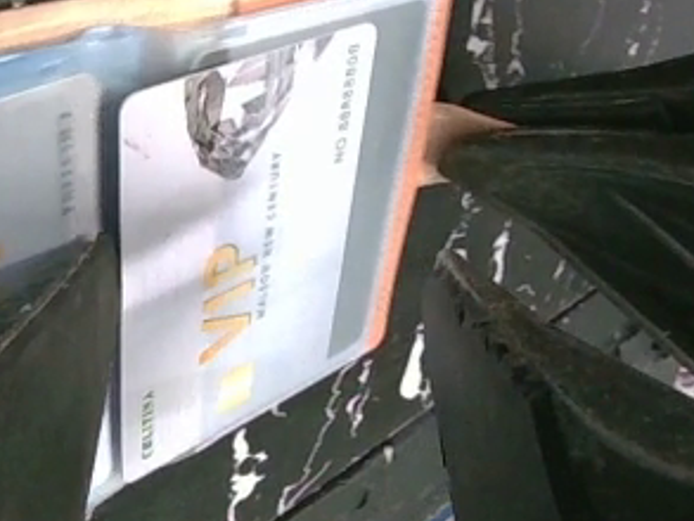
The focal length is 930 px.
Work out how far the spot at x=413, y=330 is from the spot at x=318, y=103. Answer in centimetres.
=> About 11.1cm, straight-line.
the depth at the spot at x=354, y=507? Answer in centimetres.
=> Somewhere near 30.0cm.
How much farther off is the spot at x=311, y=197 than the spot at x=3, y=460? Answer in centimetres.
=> Just about 8.7cm.
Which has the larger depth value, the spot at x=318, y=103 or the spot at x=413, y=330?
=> The spot at x=413, y=330, it's more distant.
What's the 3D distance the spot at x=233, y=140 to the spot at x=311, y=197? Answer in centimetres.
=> That's roughly 2.8cm.
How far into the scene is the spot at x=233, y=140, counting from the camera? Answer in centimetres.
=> Approximately 15.4cm.
